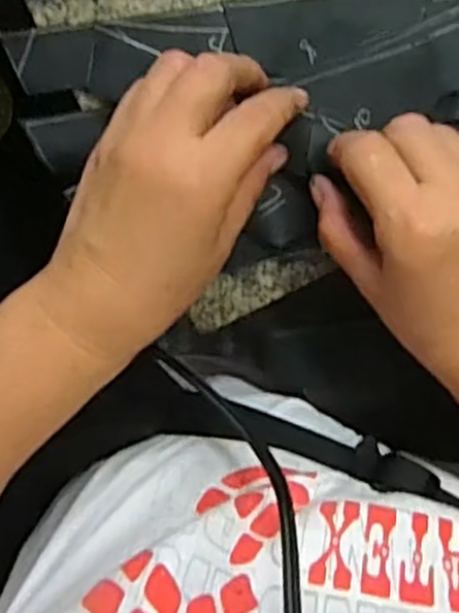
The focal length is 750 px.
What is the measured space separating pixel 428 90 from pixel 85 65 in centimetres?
16.2

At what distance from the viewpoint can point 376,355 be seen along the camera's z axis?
1.271ft

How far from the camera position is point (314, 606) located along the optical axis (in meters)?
0.280

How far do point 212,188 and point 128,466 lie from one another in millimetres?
145

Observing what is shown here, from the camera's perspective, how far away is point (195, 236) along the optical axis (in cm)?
29.7

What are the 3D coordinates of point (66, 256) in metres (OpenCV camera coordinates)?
(-0.066, -0.022, 0.314)

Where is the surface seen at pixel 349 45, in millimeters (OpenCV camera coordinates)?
(57, -123, 335)

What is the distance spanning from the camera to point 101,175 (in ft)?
1.013

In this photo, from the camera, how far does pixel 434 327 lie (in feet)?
0.992

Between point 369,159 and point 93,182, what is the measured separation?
116 mm

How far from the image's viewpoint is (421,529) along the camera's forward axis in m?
0.300

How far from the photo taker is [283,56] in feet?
1.104

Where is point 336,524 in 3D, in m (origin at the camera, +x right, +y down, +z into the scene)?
(0.041, 0.079, 0.300)

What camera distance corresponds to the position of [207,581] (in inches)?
11.06

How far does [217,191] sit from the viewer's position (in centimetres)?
29.4
